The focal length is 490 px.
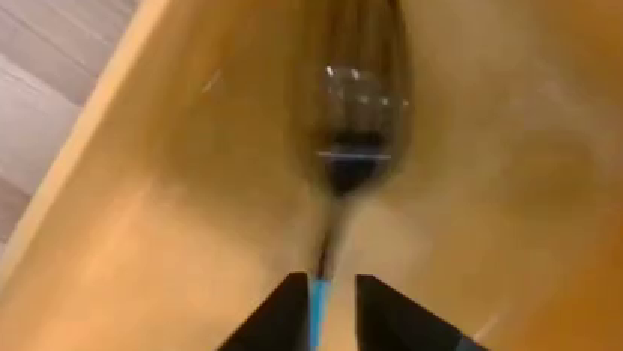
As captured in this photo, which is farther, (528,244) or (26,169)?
(528,244)

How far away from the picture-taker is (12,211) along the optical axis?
0.420ft

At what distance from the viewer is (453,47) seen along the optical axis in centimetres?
13.2

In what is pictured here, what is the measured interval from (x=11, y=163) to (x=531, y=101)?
14.0 centimetres

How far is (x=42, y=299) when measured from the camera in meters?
0.131

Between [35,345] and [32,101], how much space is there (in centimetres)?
7.1

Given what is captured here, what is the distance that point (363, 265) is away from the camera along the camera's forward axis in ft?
0.474

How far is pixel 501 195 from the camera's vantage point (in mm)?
145

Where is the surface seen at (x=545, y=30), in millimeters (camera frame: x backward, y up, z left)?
(-130, 37, -60)

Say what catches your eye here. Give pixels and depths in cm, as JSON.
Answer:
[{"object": "teal-handled fork", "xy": [349, 103], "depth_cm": 13.0}]

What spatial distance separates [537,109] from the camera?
139 millimetres

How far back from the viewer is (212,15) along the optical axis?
0.389 ft

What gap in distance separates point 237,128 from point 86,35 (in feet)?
0.141

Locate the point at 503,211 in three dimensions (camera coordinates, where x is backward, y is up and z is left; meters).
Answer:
(-0.146, -0.011, -0.056)

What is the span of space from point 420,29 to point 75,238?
0.106 m

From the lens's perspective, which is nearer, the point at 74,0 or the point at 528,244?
the point at 74,0

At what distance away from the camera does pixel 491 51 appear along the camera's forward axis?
0.131 metres

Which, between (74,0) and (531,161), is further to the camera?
(531,161)
